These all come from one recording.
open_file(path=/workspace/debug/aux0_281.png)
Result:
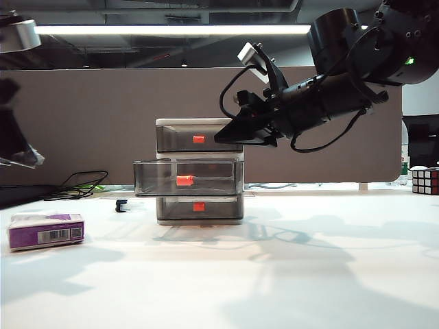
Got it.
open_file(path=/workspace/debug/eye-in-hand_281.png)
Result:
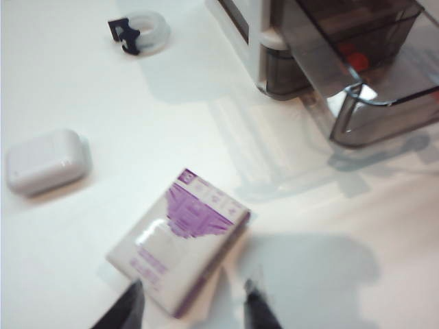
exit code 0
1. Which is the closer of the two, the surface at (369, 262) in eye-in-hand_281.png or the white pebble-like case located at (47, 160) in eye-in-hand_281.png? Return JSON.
{"value": "surface at (369, 262) in eye-in-hand_281.png"}
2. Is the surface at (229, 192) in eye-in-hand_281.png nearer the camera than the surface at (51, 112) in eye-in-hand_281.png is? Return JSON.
{"value": true}
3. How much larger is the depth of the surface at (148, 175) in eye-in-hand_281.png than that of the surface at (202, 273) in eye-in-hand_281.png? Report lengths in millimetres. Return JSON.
{"value_mm": 67}
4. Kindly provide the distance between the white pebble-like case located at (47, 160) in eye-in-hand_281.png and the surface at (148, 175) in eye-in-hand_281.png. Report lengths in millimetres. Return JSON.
{"value_mm": 72}
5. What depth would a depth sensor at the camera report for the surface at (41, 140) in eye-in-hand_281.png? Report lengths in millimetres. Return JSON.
{"value_mm": 236}
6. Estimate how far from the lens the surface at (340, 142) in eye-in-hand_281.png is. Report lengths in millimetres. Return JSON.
{"value_mm": 186}
